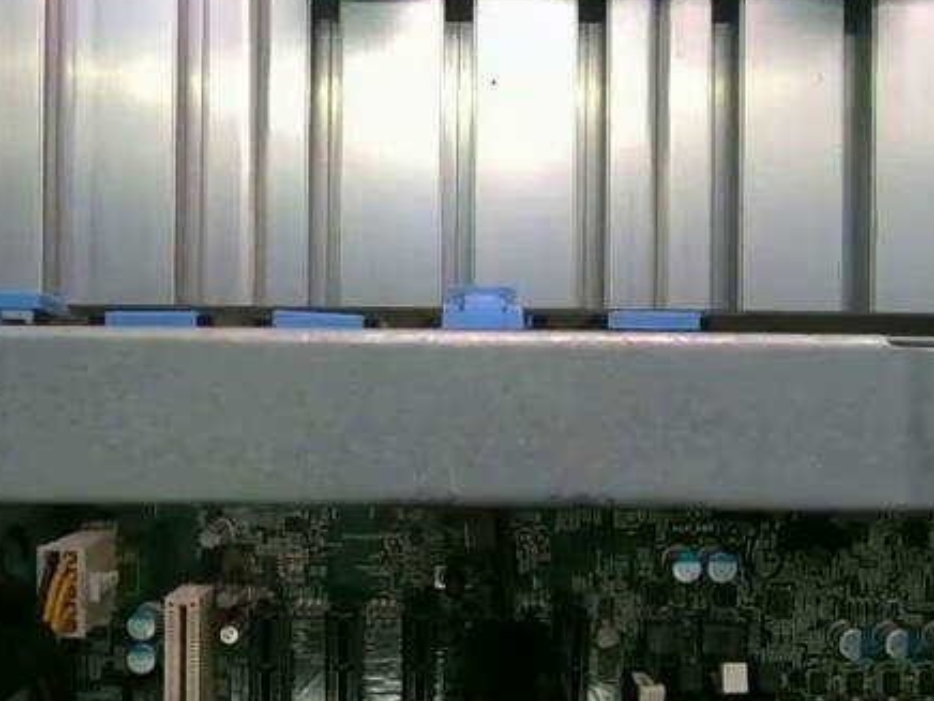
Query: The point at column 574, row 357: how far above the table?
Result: Approx. 17.0 cm
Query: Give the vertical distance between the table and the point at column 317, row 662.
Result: Approx. 2.0 cm
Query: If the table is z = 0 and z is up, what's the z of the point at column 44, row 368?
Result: Approx. 17.0 cm
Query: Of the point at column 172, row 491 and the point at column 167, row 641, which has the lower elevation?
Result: The point at column 167, row 641
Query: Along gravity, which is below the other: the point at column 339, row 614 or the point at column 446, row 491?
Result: The point at column 339, row 614
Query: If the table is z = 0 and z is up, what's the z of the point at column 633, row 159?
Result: Approx. 0.0 cm
